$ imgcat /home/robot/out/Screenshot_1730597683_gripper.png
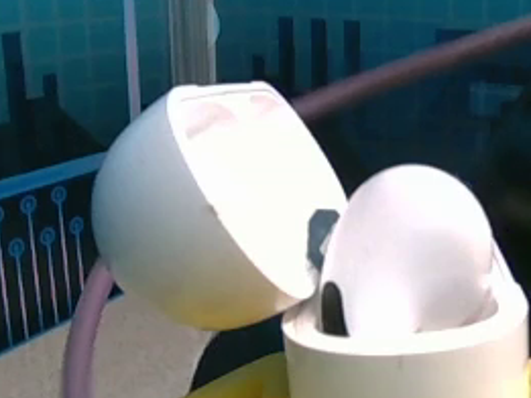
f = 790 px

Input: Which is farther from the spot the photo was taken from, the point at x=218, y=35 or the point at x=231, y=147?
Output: the point at x=218, y=35
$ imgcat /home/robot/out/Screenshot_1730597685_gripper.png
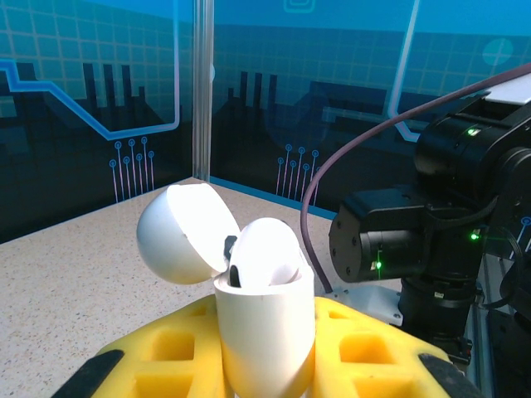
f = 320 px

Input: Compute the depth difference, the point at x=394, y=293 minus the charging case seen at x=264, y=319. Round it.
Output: approximately 27 cm
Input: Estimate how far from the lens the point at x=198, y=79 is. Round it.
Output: approximately 87 cm
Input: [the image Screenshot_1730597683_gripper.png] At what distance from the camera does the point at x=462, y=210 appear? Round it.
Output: approximately 7 cm
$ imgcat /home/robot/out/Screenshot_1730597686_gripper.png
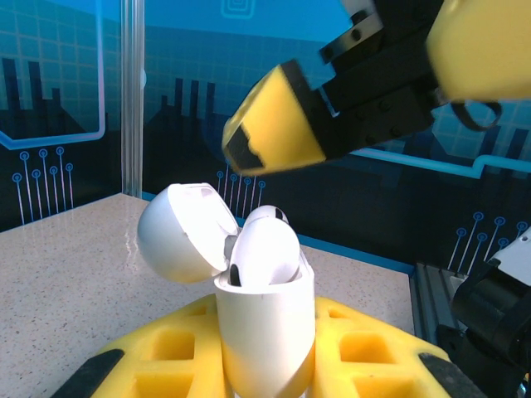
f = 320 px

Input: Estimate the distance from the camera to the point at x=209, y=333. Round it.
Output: approximately 7 cm
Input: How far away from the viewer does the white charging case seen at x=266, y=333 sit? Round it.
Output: approximately 6 cm
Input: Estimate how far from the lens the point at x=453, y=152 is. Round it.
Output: approximately 60 cm
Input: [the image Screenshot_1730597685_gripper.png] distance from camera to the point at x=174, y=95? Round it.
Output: approximately 83 cm
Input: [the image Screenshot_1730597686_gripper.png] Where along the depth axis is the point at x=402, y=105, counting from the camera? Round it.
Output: approximately 16 cm
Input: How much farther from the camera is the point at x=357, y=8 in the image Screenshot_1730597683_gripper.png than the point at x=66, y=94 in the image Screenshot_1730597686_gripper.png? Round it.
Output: 18 cm
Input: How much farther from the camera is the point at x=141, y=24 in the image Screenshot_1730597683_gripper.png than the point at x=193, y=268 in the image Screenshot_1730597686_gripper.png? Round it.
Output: 85 cm
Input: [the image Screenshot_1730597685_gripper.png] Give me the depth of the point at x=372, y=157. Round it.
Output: approximately 72 cm
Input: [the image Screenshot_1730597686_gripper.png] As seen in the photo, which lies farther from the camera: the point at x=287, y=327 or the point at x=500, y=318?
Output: the point at x=500, y=318
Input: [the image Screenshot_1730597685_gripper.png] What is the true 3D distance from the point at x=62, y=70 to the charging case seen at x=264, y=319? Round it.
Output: approximately 70 cm
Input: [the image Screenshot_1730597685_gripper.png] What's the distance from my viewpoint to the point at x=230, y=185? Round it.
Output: approximately 94 cm
